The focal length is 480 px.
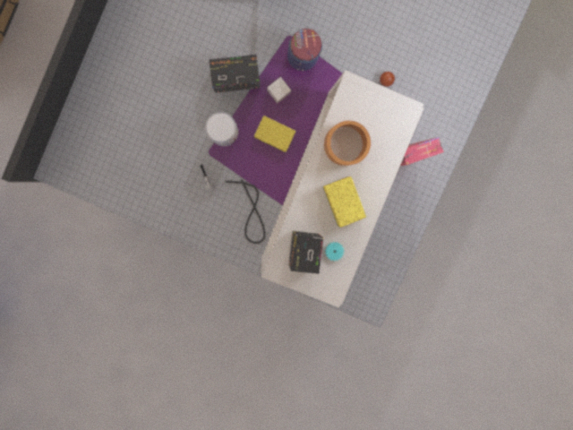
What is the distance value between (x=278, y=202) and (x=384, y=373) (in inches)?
46.00

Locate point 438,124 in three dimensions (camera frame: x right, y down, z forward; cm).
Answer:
(40.9, -24.5, 129.4)

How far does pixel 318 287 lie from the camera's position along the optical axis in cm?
105.0

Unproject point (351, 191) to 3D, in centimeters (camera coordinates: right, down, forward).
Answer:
(13.6, -5.0, 100.5)

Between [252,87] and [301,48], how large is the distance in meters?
0.167

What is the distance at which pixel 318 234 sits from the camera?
40.22 inches

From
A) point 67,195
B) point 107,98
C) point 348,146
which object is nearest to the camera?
point 348,146

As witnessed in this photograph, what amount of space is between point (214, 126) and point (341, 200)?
14.67 inches

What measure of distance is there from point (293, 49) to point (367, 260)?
1.907 feet

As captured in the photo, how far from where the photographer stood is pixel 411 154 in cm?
110.8

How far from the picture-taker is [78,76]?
1237 millimetres

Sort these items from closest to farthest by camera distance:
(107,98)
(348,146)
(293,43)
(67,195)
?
(348,146), (293,43), (107,98), (67,195)

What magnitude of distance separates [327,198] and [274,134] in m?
0.299

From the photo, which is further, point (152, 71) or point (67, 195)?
point (67, 195)

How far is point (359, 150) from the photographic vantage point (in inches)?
40.68

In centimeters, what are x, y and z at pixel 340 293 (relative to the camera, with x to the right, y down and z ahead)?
(11.9, 17.2, 105.4)

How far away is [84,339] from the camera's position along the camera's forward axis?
2.011 meters

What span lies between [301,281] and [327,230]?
0.125 meters

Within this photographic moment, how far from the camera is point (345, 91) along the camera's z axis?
1.023 m

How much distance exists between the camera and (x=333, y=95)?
3.979ft

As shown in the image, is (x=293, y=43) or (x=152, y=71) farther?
(x=152, y=71)

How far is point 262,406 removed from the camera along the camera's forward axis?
2072 millimetres
